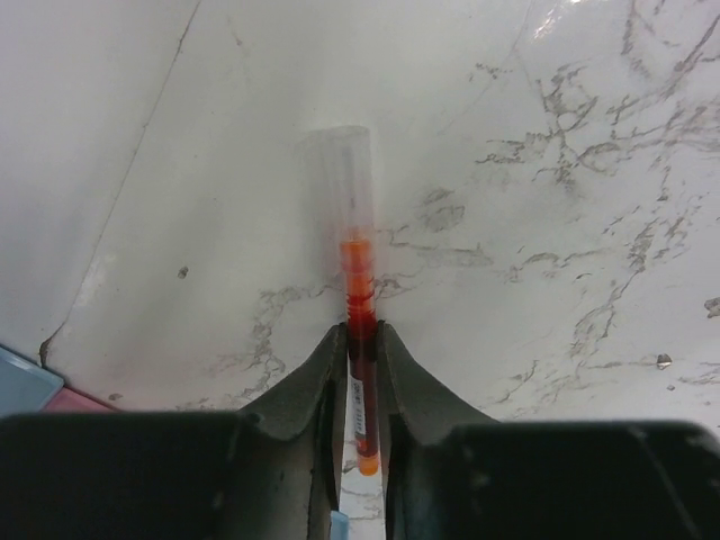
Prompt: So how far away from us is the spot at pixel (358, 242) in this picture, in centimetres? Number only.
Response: 13.0

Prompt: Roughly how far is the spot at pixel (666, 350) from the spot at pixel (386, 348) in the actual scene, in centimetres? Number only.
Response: 10.1

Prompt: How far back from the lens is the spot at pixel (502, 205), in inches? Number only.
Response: 4.8

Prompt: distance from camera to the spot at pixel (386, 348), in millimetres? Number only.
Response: 112

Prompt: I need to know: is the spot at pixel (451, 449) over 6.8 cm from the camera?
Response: no

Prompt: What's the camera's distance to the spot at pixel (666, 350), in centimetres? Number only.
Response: 14.5

